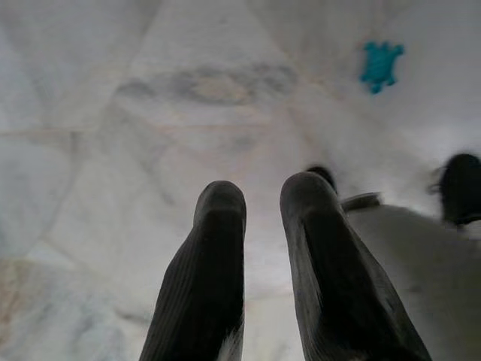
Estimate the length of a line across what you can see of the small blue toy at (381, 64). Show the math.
Actual size: about 9.1 cm
Edge pixels: (378, 92), (384, 41)
Apparent size = sqrt((384 - 378)^2 + (92 - 41)^2) = 51 px
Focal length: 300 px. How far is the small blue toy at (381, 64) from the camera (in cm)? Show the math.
Distance = focal length * actual size / apparent size = 300 * 9.1 / 51 = 53.5 cm
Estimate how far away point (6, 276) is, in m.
0.785
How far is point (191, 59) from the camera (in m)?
0.615
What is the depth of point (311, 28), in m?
0.571
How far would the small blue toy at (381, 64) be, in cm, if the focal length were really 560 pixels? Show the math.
Distance = focal length * actual size / apparent size = 560 * 9.1 / 51 = 99.9 cm
